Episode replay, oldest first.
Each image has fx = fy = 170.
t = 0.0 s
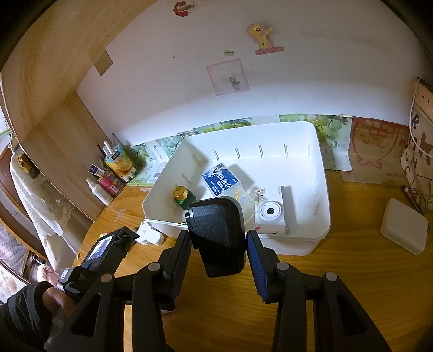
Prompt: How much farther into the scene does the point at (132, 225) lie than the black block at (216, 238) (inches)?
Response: 11.8 inches.

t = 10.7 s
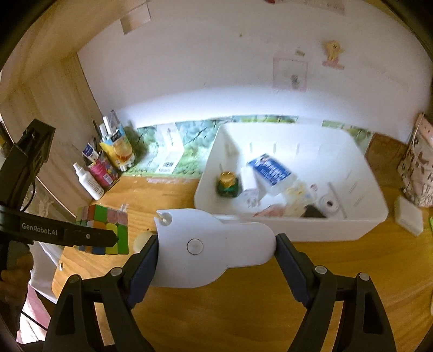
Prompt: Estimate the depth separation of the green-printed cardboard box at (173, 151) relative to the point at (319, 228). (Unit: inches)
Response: 10.8 inches.

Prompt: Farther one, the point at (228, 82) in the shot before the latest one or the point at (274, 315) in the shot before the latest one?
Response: The point at (228, 82) in the shot before the latest one.

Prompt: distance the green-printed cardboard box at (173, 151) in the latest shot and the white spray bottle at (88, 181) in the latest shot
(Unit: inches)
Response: 10.7 inches.

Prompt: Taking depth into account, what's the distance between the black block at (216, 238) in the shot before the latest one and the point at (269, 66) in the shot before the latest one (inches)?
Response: 11.4 inches.

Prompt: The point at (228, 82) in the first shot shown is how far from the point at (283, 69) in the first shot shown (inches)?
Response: 4.4 inches.

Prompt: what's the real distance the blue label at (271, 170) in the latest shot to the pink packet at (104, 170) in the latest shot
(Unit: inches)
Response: 17.4 inches.

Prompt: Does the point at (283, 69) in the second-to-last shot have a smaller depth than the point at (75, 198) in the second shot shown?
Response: Yes.

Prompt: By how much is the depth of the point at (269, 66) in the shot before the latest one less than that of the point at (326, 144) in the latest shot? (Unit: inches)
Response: 4.4 inches.

